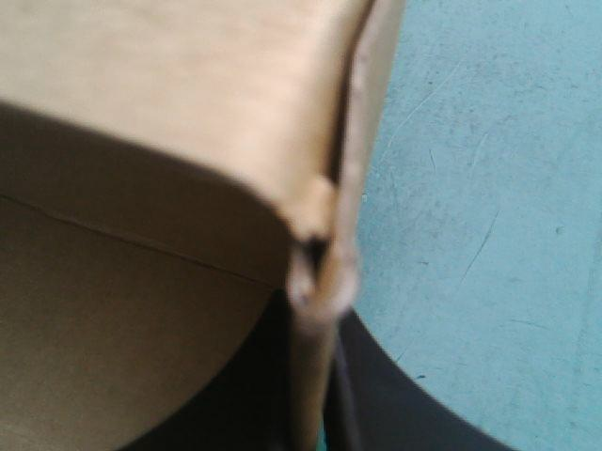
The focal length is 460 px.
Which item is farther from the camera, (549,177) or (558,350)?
(549,177)

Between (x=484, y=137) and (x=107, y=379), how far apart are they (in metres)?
0.24

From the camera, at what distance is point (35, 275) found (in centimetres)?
23.6

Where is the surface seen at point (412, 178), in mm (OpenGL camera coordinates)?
(64, 14, -263)

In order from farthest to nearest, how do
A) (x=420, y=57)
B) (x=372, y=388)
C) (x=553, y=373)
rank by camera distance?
(x=420, y=57)
(x=553, y=373)
(x=372, y=388)

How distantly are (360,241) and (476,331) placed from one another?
70mm

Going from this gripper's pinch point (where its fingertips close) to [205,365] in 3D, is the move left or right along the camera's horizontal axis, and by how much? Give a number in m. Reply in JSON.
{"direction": "left", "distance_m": 0.046}

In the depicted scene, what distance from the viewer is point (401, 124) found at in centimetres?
27.9

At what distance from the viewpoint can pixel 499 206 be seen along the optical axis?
255mm

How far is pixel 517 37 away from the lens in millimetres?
308

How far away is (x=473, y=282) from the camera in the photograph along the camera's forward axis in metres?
0.24

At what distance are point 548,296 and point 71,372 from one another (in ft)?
0.76

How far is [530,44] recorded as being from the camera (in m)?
0.30

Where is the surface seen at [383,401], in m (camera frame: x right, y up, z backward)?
(0.013, -0.031, -0.072)

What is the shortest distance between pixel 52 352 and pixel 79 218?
6.6 cm

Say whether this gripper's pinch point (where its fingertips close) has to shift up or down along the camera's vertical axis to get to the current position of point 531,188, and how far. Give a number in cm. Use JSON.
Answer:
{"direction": "up", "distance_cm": 4.1}

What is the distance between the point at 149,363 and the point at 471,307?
6.21 inches

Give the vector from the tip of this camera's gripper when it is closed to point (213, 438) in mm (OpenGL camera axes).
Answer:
(-13, 1, 61)

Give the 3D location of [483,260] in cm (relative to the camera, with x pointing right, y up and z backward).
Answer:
(9.5, -3.0, -24.1)

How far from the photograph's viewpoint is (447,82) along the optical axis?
0.29 meters

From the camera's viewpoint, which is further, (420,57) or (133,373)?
(420,57)

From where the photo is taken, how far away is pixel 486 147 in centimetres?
27.1

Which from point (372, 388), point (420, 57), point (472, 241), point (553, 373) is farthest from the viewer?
point (420, 57)

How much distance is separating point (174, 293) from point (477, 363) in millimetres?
149

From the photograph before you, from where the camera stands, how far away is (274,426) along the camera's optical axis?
65mm

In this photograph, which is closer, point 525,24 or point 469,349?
point 469,349

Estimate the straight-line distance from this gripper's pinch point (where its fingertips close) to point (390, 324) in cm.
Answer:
11.7
